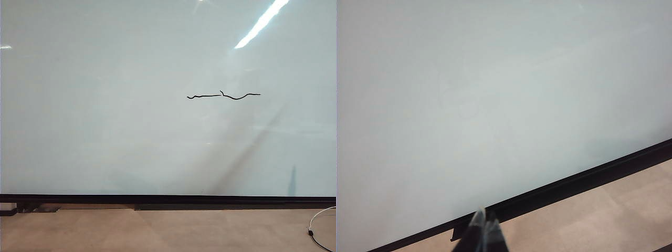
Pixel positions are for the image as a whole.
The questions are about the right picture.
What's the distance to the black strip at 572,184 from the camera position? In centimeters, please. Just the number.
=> 40.6
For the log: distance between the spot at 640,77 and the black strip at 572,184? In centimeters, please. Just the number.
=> 19.8
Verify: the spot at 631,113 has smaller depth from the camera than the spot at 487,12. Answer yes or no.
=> no
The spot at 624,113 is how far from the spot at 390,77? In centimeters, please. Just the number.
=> 34.2
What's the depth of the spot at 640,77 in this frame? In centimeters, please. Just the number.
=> 35.5
